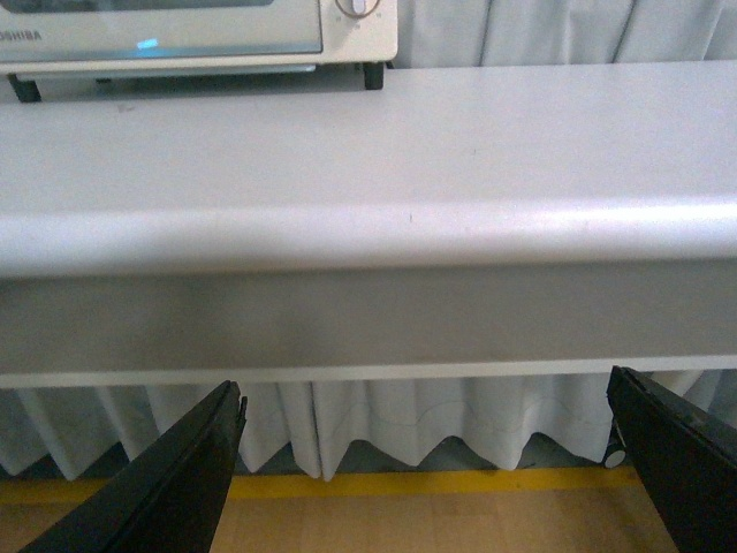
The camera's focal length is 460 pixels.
Question: What distance is pixel x=648, y=229 from the camera at (m)? Just the number.
Answer: 0.210

Question: what is distance between pixel x=648, y=229 and pixel x=409, y=217
In m, please. Just the number.
Answer: 0.111

Question: Need depth of pixel x=409, y=217 from the camera. In m, please. Just the number.
Answer: 0.214

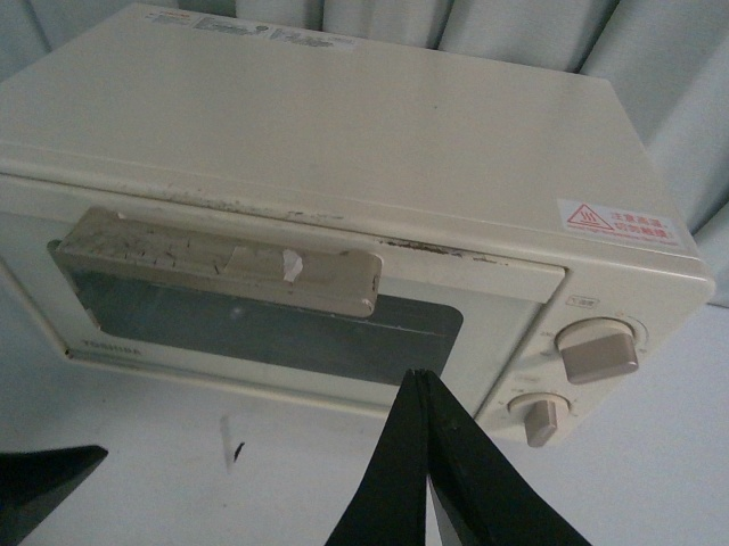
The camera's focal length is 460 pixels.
Question: What distance is the handle at x=218, y=267 from the camera at (m)? Just the number.
Answer: 0.187

Question: what is distance between pixel x=616, y=22 and the handle at x=218, y=267
In m, please. Just the number.
Answer: 0.300

Question: Need depth of pixel x=203, y=349 from the camera. In m, please. Just the number.
Answer: 0.291

